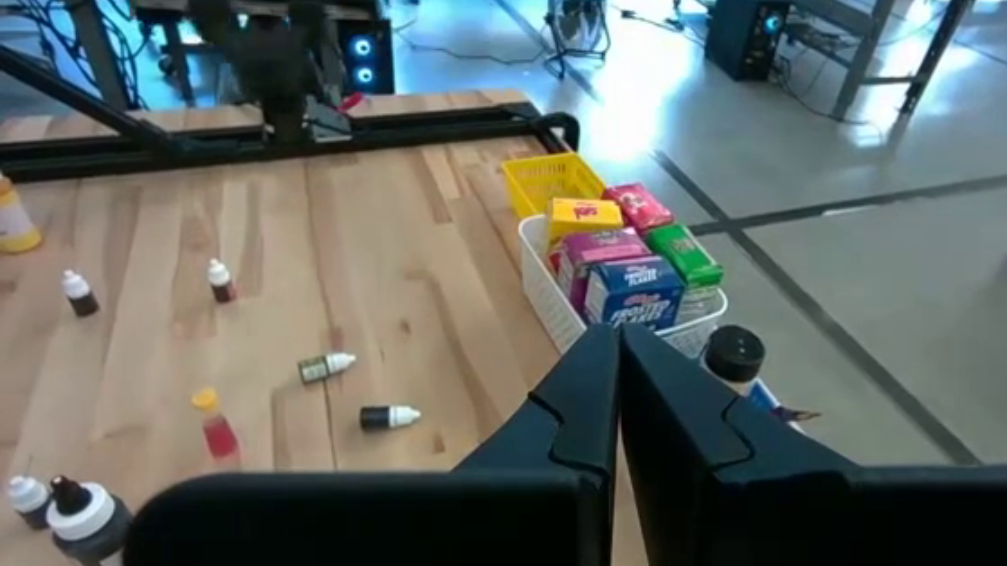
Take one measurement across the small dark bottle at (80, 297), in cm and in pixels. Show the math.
Real size ~ 4.5 cm
Edge pixels: (67, 270), (89, 313)
Apparent size = sqrt((89 - 67)**2 + (313 - 270)**2) = 48 px
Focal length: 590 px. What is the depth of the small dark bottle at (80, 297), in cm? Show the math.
Depth = focal length * real size / apparent size = 590 * 4.5 / 48 = 55.3 cm
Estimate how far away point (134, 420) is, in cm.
47.5
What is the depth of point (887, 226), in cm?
244.4
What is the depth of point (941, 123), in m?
3.321
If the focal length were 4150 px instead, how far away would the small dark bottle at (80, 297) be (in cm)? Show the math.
Depth = focal length * real size / apparent size = 4150 * 4.5 / 48 = 389.1 cm
